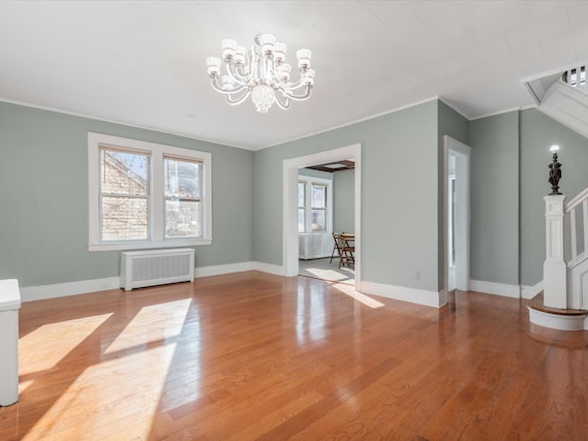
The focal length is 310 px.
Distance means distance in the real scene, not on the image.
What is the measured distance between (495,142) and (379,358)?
3822mm

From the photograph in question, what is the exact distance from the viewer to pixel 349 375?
2270 mm

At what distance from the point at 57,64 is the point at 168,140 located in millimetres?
2509

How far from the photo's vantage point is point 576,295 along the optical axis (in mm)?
3232

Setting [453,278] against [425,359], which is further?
[453,278]

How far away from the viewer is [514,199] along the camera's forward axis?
445 cm

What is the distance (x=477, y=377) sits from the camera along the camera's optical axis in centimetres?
224

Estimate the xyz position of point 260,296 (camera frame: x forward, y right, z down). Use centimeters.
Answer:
(459, -49, 112)

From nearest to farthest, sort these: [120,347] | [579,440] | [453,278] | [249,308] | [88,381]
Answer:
[579,440]
[88,381]
[120,347]
[249,308]
[453,278]

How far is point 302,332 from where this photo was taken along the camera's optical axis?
124 inches

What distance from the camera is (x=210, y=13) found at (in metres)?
2.34

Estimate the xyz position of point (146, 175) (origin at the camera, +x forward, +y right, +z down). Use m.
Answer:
(5.40, -2.56, -0.79)

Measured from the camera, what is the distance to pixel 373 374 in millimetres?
2284

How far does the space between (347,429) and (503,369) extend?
145 centimetres

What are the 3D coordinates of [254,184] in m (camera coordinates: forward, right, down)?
(6.96, -0.88, -0.81)

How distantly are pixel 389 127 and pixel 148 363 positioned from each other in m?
4.06

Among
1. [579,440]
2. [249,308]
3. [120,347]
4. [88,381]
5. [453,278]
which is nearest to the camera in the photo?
[579,440]

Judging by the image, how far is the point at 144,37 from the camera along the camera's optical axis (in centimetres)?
265

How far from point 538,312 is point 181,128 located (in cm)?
558

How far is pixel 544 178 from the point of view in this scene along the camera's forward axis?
4248 mm

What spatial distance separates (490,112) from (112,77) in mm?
4960

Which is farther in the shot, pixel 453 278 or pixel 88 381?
pixel 453 278
